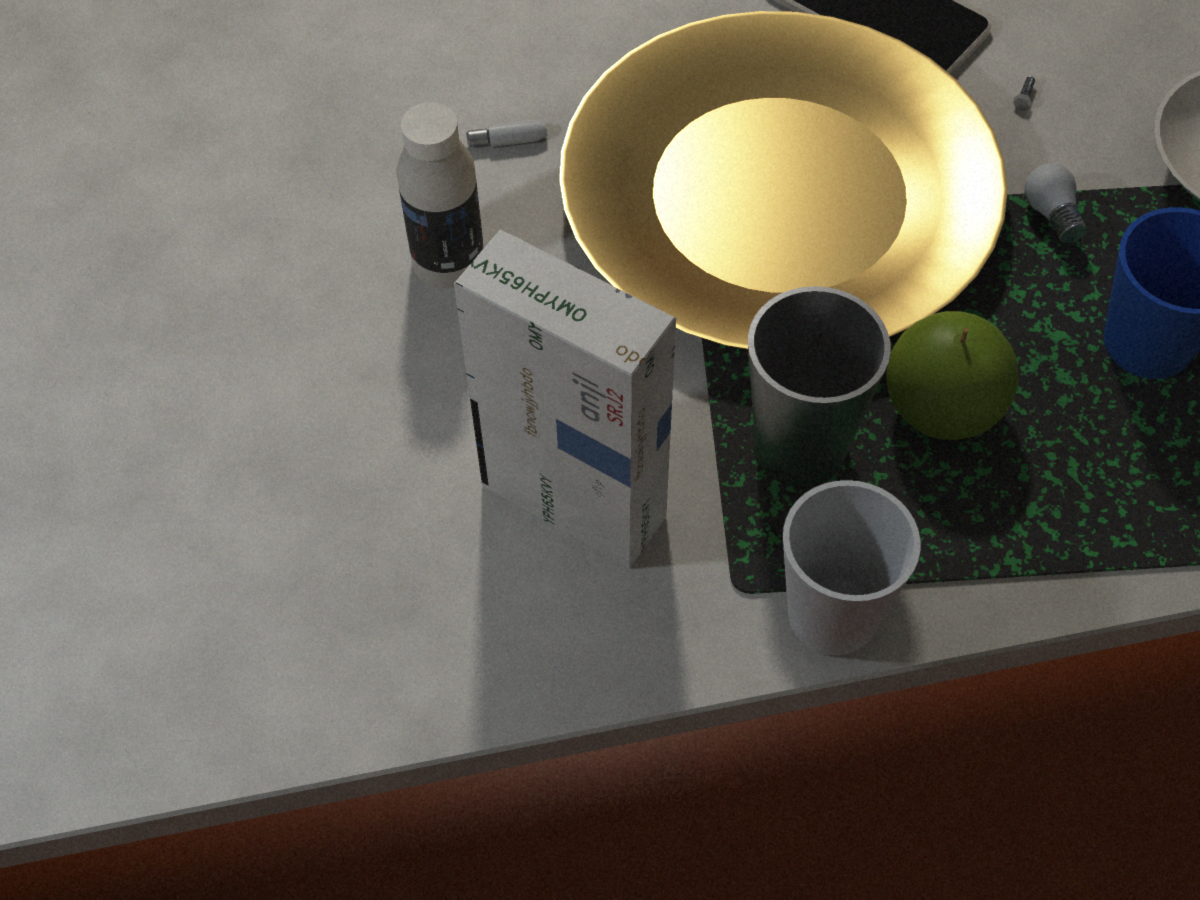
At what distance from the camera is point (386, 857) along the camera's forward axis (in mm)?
1515

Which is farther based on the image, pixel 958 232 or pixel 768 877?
pixel 768 877

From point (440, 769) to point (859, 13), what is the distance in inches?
22.24

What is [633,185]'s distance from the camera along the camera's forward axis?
3.265ft

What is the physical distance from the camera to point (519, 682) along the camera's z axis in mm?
838

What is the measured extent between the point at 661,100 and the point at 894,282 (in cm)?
19.3

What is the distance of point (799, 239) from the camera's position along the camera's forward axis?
97.7 centimetres

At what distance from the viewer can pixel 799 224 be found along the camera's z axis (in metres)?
0.983

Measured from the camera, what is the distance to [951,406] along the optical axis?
0.862 m

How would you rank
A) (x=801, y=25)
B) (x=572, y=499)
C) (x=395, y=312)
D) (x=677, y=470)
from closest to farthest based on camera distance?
(x=572, y=499)
(x=677, y=470)
(x=395, y=312)
(x=801, y=25)

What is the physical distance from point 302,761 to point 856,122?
514 millimetres

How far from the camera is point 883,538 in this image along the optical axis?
2.676 feet

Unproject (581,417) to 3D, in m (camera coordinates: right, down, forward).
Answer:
(-0.009, -0.015, 0.772)

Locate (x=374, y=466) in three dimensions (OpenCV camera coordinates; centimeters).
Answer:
(-12.4, 0.9, 90.6)

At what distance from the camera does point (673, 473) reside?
0.902m

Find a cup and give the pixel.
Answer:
(1168,275)

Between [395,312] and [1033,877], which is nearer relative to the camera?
[395,312]

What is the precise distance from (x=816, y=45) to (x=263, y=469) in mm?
439

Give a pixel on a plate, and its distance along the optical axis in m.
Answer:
[782,172], 1.004 m
